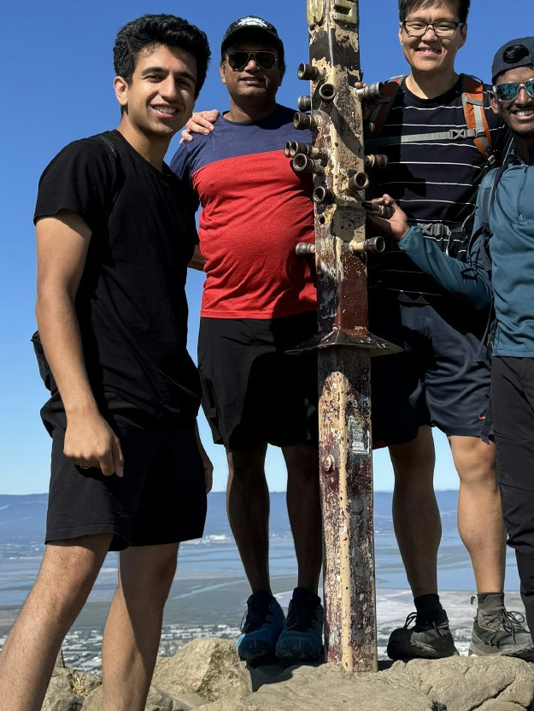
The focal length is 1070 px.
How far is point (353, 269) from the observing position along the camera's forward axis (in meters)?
5.39

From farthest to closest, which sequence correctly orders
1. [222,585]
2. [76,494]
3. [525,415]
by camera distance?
1. [222,585]
2. [525,415]
3. [76,494]

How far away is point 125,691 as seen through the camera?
4.28 m

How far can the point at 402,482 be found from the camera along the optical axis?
6.01m

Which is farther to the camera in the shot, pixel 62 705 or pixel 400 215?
pixel 62 705

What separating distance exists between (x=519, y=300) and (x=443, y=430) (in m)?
1.15

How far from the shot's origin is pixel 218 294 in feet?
18.9

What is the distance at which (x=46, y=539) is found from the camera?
4014 millimetres

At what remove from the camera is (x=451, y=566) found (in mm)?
69554

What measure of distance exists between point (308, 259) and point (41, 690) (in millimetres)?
2699

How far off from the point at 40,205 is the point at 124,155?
0.44 meters

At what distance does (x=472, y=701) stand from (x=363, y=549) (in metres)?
0.91

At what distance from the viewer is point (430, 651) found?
587cm

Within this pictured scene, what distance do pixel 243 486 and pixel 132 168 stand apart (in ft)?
7.85

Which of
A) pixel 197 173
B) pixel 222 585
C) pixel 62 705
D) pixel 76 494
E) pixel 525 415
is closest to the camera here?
pixel 76 494

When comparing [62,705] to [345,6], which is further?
[62,705]

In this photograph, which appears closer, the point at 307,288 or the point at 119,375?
the point at 119,375

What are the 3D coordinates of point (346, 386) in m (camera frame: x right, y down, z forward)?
(0.40, 0.15, 5.31)

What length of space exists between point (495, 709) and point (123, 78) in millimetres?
3469

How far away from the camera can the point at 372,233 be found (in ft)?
18.6

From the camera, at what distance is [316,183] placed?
5.45 m

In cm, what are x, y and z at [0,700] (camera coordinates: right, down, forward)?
(-89, 115, 369)

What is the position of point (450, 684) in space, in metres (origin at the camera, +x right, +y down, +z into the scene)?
(0.90, 1.60, 5.26)
